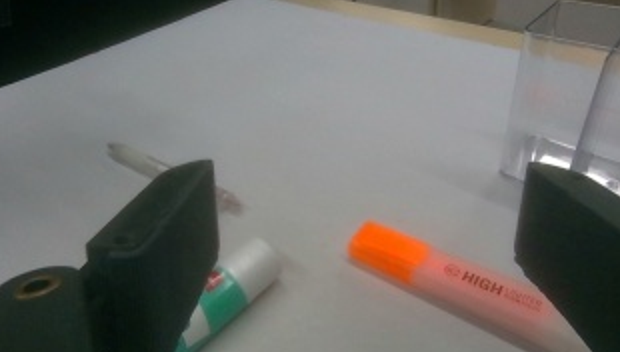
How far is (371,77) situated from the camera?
16.39 inches

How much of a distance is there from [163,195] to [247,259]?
15.1cm

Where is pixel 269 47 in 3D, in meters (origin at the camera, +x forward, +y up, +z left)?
(0.497, 0.149, 0.047)

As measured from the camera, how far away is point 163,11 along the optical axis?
95.1 centimetres

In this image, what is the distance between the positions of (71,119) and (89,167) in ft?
0.303

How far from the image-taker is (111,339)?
67 mm

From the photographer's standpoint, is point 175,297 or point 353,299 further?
point 353,299

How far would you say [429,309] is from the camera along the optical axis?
0.220 m

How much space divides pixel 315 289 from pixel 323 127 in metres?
0.159

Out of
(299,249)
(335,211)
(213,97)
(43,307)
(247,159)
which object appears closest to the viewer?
(43,307)

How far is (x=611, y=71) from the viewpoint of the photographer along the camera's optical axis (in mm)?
206

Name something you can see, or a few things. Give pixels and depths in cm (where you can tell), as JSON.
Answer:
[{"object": "orange highlighter", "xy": [453, 285], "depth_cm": 21.4}, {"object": "clear pen", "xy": [153, 165]}]

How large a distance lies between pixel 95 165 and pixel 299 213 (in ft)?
0.585

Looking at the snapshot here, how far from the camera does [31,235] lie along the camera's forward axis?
0.961 feet

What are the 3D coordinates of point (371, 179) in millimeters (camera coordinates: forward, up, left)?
(301, -2, -43)

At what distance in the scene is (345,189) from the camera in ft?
0.972

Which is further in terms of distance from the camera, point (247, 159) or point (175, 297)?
point (247, 159)

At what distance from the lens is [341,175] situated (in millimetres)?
308
